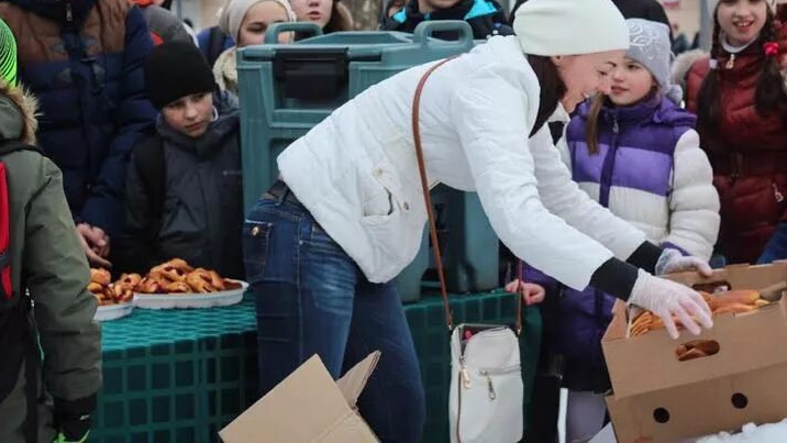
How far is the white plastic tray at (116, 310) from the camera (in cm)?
565.8
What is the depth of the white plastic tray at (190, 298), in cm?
578.9
